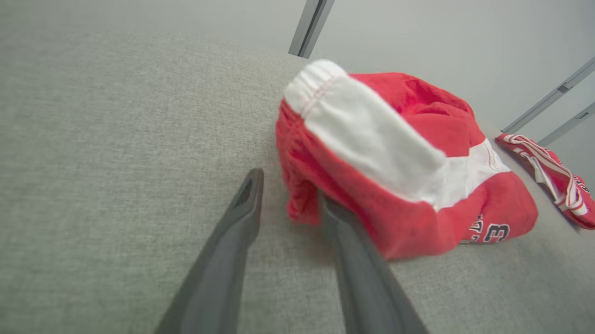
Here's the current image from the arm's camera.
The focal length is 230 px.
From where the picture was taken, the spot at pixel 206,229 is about 12 centimetres away.
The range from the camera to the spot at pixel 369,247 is 7 centimetres.
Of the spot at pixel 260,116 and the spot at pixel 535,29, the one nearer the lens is the spot at pixel 260,116.
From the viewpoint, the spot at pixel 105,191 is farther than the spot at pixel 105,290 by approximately 2 centimetres.
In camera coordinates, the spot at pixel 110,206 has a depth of 11 centimetres.
